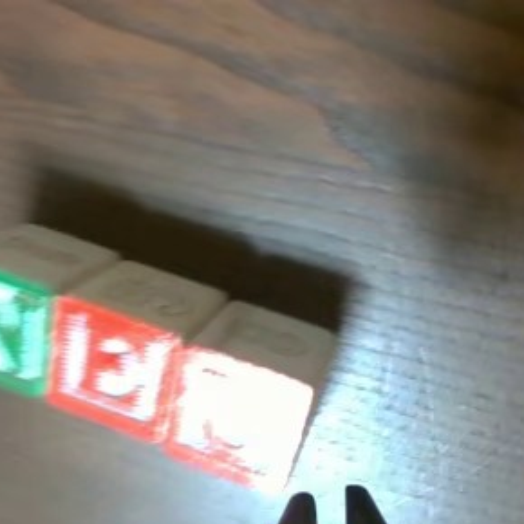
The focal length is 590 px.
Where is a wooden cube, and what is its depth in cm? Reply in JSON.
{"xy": [255, 364], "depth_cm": 12.4}
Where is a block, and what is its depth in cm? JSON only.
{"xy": [6, 271], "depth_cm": 13.0}
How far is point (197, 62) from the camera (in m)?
0.133
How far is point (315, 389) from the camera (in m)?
0.125
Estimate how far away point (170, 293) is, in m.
0.143
